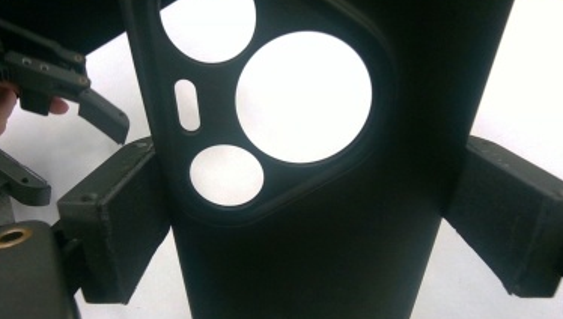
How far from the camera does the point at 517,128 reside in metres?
0.230

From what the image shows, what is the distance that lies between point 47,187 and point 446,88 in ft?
0.665

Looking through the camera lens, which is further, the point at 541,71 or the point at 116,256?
the point at 541,71

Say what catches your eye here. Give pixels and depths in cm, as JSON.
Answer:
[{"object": "case", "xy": [318, 203], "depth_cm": 8.5}]

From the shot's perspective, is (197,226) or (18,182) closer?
(197,226)

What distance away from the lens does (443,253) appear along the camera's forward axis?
7.71 inches

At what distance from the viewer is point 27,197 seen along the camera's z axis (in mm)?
181

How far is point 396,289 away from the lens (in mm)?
100

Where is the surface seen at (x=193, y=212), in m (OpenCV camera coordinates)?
(-0.023, 0.014, 0.086)

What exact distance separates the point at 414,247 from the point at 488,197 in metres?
0.026

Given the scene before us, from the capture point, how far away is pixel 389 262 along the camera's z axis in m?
0.094

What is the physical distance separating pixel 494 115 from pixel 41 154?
431 mm

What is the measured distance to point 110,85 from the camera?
0.386 m

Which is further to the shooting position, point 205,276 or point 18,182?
point 18,182

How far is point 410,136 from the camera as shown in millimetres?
76

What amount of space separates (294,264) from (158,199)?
4.1 centimetres

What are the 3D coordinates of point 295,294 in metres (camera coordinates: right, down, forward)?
(0.004, 0.040, 0.097)

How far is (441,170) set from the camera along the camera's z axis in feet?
0.267
